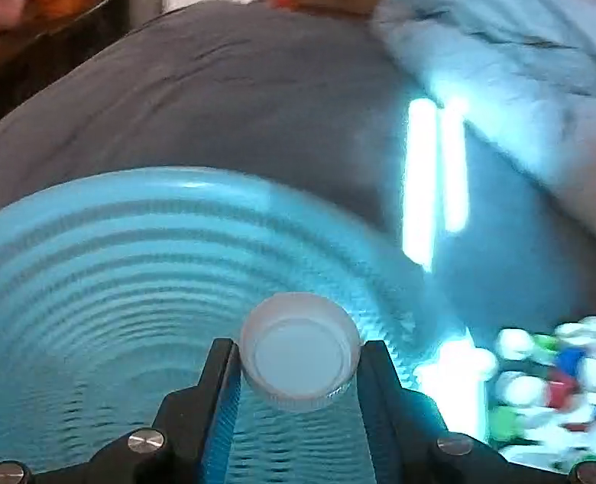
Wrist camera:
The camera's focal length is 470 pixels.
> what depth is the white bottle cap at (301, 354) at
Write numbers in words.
one hundred fourteen millimetres
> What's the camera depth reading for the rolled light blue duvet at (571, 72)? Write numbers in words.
eight hundred thirty-two millimetres
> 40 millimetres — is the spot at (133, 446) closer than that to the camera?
nope
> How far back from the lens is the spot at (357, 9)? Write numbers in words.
one thousand four hundred seventy millimetres
